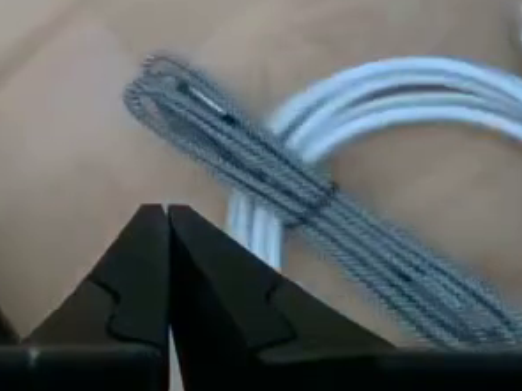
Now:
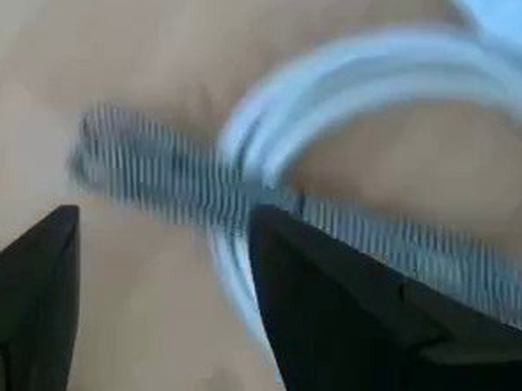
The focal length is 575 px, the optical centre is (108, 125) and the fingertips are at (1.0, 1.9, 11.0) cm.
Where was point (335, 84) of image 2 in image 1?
[387, 95]
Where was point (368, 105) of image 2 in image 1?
[420, 118]
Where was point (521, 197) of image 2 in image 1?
out of view
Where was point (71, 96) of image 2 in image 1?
[142, 38]
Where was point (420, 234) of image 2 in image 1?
[435, 253]
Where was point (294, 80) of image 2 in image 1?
[350, 82]
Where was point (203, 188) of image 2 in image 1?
[242, 155]
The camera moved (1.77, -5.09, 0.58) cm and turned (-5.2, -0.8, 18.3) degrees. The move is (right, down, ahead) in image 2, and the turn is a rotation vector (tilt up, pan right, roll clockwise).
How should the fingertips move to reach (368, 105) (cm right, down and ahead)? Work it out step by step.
Match in image 1: (420, 118)
Lens distortion: small
With the camera's turn undone = (420, 118) rotated by (5.2, 0.8, -18.3) degrees = (408, -35)
Disparity in y = -35 - 105 = -140 px
Pixels from centre = -35 - 125 = -160 px
Depth = (focal length * move down - pixels from centre * move ahead) / disparity = (575 * (-5.09) - (-160) * 0.58) / (-140) = (-2926.75 - (-92.8)) / (-140) = -2833.95 / (-140) = 20.2 cm
Right of the camera = (x - centre x) * depth / focal length = (368 - 108) * 20.2 / 575 = 9.1 cm
Down from the camera = (y - centre y) * depth / focal length = (105 - 125) * 20.2 / 575 = -0.7 cm
Offset = (right, down, depth) - fingertips = (9.1, -0.7, 20.2) - (1.0, 1.9, 11.0) = (8.1, -2.6, 9.2) cm
Between the fingers? no
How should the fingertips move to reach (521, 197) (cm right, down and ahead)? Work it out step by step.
Match in image 1: out of view, so can't triangulate
Depth by eye ≈ 19.7 cm
Right of the camera ≈ 14.3 cm
Down from the camera ≈ 2.5 cm
Offset = (right, down, depth) - fingertips = (14.3, 2.5, 19.7) - (1.0, 1.9, 11.0) = (13.3, 0.6, 8.7) cm
Between the fingers? no
